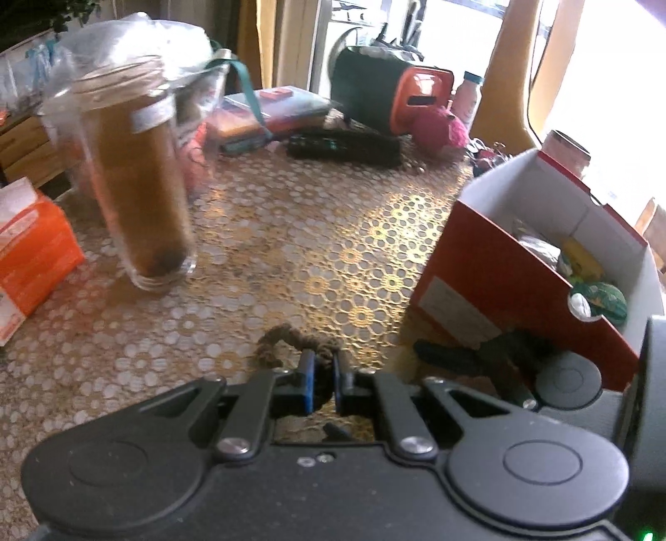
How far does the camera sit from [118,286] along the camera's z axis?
9.34 inches

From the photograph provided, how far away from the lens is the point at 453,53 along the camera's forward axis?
2.068 meters

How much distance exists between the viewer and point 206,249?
28.0 cm

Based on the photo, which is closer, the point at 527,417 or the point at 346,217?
the point at 527,417

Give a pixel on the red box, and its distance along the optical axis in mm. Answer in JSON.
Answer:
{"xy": [512, 283], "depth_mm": 177}

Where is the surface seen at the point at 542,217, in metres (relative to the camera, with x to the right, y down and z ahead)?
(0.317, -0.098, 0.368)

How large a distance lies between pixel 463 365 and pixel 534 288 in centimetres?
7.0

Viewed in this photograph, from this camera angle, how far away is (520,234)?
12.45 inches

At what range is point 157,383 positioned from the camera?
192mm

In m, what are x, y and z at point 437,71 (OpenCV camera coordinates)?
(0.194, -0.371, 0.423)

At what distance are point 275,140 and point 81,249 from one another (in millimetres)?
311

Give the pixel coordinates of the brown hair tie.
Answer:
(287, 346)

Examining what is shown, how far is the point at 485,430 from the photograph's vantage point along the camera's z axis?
61 mm

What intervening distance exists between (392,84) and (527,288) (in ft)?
1.255

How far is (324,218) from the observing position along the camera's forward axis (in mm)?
331

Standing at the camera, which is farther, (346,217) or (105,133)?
(346,217)

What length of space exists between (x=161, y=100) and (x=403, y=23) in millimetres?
2840

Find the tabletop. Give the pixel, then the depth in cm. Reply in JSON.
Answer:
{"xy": [325, 233], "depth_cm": 31.5}

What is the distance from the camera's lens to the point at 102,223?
0.933 feet

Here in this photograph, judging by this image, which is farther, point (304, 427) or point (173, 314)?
point (173, 314)
